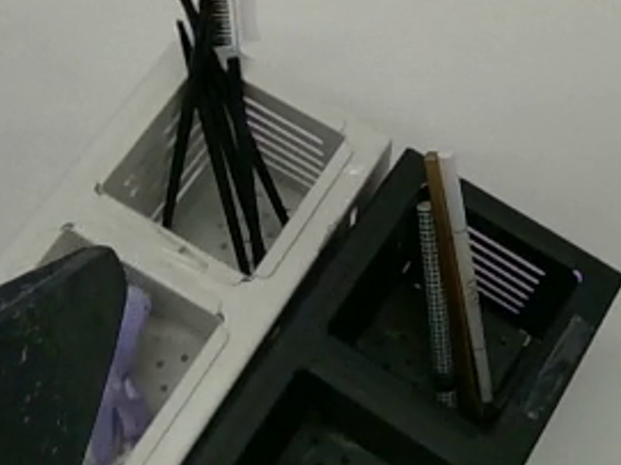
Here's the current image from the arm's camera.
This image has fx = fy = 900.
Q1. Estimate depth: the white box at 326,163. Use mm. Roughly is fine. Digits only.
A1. 407

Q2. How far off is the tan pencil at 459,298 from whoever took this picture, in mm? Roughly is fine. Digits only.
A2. 392

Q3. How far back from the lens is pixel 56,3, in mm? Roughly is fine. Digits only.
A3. 563

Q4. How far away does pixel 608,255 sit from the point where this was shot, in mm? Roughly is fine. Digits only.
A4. 493

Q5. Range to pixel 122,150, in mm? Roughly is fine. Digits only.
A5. 383

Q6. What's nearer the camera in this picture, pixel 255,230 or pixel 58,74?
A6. pixel 255,230

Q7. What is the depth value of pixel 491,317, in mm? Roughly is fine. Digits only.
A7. 457

